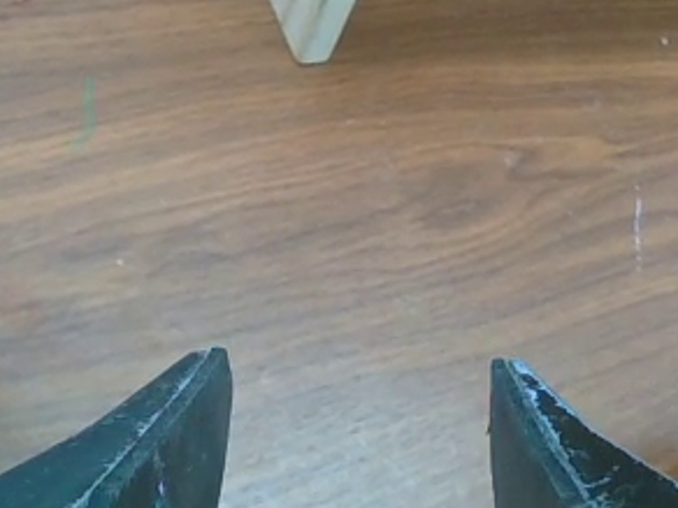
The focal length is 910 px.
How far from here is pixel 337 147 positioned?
37.3 cm

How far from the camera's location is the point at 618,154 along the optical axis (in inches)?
16.31

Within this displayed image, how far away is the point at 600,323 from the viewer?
14.60 inches

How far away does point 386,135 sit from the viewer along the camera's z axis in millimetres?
382

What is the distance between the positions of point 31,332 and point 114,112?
9.3cm

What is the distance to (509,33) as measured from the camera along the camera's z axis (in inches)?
16.89

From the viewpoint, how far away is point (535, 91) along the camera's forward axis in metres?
0.42

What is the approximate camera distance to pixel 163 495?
10.8 cm

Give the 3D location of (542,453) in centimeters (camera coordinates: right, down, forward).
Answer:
(2.3, 2.2, 9.9)

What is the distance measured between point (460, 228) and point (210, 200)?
0.336ft

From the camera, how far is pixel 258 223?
348 mm

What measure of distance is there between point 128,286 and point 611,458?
9.77 inches

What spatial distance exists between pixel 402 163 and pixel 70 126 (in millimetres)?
132

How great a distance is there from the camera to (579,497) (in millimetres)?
87

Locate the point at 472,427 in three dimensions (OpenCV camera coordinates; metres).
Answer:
(0.050, 0.064, 0.335)

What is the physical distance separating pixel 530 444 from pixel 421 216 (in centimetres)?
26.9

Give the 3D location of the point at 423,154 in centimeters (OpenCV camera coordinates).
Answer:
(3.6, -4.3, 38.3)

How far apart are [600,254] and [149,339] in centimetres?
19.3
